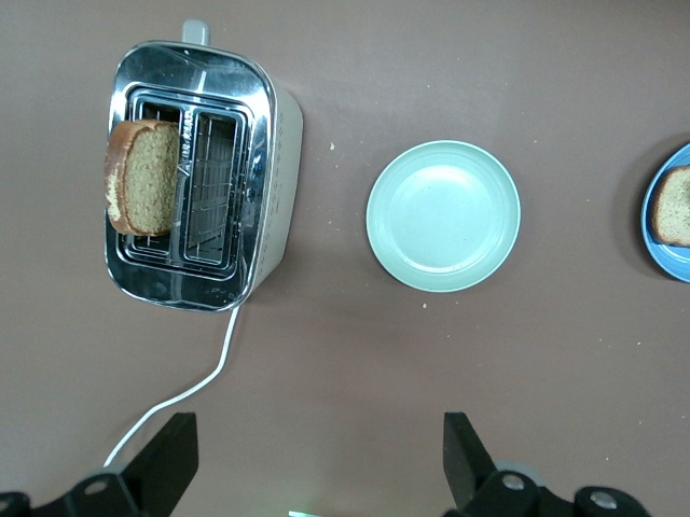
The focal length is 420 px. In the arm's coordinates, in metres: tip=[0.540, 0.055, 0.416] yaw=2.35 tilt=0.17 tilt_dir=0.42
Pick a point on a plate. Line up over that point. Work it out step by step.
Plate: at (444, 201)
Spot straight below the gripper: (359, 232)
Gap right in the picture ≈ 0.114 m
Gap up in the picture ≈ 0.040 m
Picture right, in the arm's axes = (cos(yaw), sin(yaw)) = (cos(2.35), sin(2.35)) = (-0.703, 0.711)
Picture up, in the arm's axes = (-sin(yaw), cos(yaw)) = (-0.711, -0.703)
Move = gap right × picture right + gap up × picture up = 0.114 × (-0.703, 0.711) + 0.040 × (-0.711, -0.703) = (-0.109, 0.053) m
Goal = tip + move = (0.540, 0.055) + (-0.109, 0.053) = (0.431, 0.108) m
Distance to move = √((-0.109)² + 0.053²) = 0.121 m
Lined up before the move (within 0.02 m)? 0.121 ≥ 0.02, so no
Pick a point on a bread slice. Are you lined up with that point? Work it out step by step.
Bread slice: at (142, 145)
Spot straight below the gripper: (359, 232)
Gap right in the picture ≈ -0.177 m
Gap up in the picture ≈ 0.115 m
Picture right, in the arm's axes = (cos(yaw), sin(yaw)) = (cos(2.35), sin(2.35)) = (-0.703, 0.711)
Picture up, in the arm's axes = (-sin(yaw), cos(yaw)) = (-0.711, -0.703)
Move = gap right × picture right + gap up × picture up = -0.177 × (-0.703, 0.711) + 0.115 × (-0.711, -0.703) = (0.043, -0.207) m
Goal = tip + move = (0.540, 0.055) + (0.043, -0.207) = (0.583, -0.152) m
Distance to move = √(0.043² + (-0.207)²) = 0.211 m
Lined up (within 0.02 m)? 0.211 ≥ 0.02, so no
